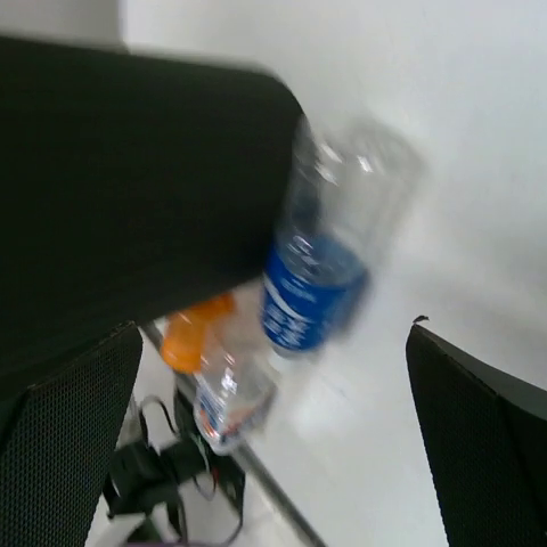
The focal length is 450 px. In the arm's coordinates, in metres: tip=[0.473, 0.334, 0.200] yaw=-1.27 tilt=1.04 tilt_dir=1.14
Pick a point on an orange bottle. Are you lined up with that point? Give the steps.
Orange bottle: pixel (186, 333)
Spot straight below the gripper: (510, 263)
Offset right in the image ≈ -0.312 m
Offset up in the image ≈ -0.132 m
Image right, in the arm's axes = (cos(yaw), sin(yaw)) = (cos(-1.27), sin(-1.27)) = (0.296, -0.955)
Image up, in the arm's axes = (-sin(yaw), cos(yaw)) = (0.955, 0.296)
Move = offset right * image right + offset up * image up = -0.312 * (0.296, -0.955) + (-0.132) * (0.955, 0.296) = (-0.218, 0.259) m
New position = tip + move = (0.473, 0.334) + (-0.218, 0.259) = (0.255, 0.593) m
Length of the move = sqrt((-0.218)^2 + 0.259^2) = 0.339 m
Lined up (within 0.02 m)? 0.339 >= 0.02, so no
